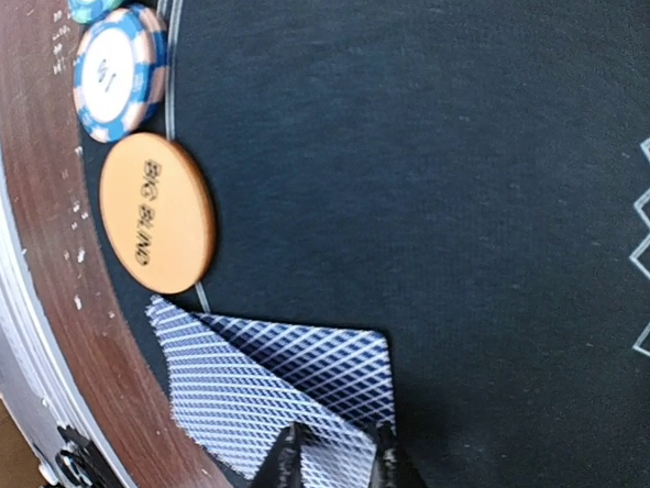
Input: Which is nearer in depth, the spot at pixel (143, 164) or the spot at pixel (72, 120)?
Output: The spot at pixel (143, 164)
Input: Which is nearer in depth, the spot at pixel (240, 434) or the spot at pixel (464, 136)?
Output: The spot at pixel (464, 136)
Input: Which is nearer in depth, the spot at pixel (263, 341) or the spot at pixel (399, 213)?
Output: The spot at pixel (399, 213)
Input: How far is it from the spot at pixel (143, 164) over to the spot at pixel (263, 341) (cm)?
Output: ~6.0 centimetres
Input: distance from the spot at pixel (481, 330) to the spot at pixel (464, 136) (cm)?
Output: ~4.0 centimetres
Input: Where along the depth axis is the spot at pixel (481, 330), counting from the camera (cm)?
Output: ~7.4 centimetres
